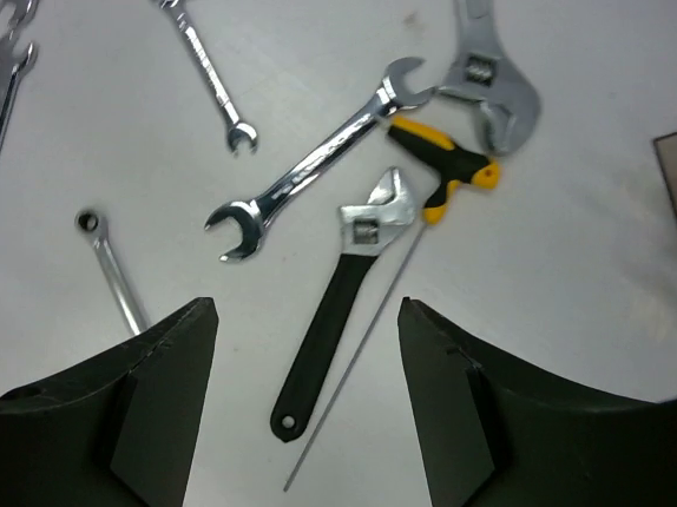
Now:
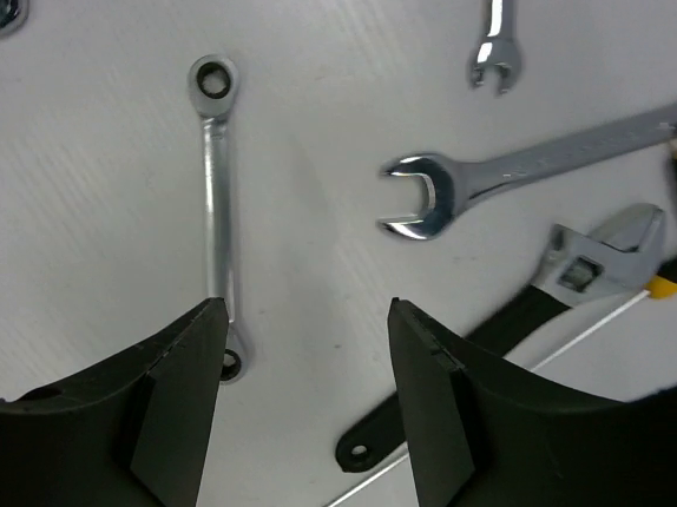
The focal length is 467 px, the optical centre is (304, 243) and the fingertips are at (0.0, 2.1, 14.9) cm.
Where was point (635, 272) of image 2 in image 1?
[402, 213]
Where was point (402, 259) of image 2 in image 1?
[247, 275]
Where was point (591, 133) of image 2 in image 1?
[322, 145]
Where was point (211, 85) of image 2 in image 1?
[89, 225]
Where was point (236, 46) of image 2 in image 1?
[95, 198]
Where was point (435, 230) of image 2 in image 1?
[253, 247]
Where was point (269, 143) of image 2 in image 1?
[134, 240]
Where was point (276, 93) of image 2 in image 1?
[126, 212]
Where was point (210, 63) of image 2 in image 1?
[83, 214]
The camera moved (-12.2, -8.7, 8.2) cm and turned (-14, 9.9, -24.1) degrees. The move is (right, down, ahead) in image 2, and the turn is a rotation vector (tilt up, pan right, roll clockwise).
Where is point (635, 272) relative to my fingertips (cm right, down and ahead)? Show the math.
Same point in image 1: (402, 213)
Lens distortion: small
Corrected for the turn = (402, 213) rotated by (14, -9.9, 24.1) degrees = (352, 127)
Parallax in x = 352 − 635 = -283 px
Pixels from centre = 352 − 304 = 48 px
Depth = (focal length × move right − pixels from centre × move ahead) / parallax = (467 × (-12.2) − 48 × 8.2) / (-283) = (-5697.4 − 393.6) / (-283) = -6091 / (-283) = 21.5 cm
Right of the camera ≈ 15.5 cm
Down from the camera ≈ 1.4 cm
Offset = (right, down, depth) − fingertips = (15.5, 1.4, 21.5) − (0.0, 2.1, 14.9) = (15.5, -0.7, 6.6) cm
Between the fingers? no
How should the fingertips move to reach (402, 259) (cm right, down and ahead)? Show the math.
Same point in image 1: (247, 275)
Lens distortion: small
Corrected for the turn = (247, 275) rotated by (14, -9.9, 24.1) degrees = (178, 117)
Parallax in x = 178 − 402 = -224 px
Pixels from centre = 178 − 304 = -126 px
Depth = (focal length × move right − pixels from centre × move ahead) / parallax = (467 × (-12.2) − (-126) × 8.2) / (-224) = (-5697.4 − (-1033.2)) / (-224) = -4664.2 / (-224) = 20.8 cm
Right of the camera = (x − centre x) × depth / focal length = (402 − 304) × 20.8 / 467 = 4.4 cm
Down from the camera = (y − centre y) × depth / focal length = (259 − 243) × 20.8 / 467 = 0.7 cm
Offset = (right, down, depth) − fingertips = (4.4, 0.7, 20.8) − (0.0, 2.1, 14.9) = (4.4, -1.4, 5.9) cm
Between the fingers? no
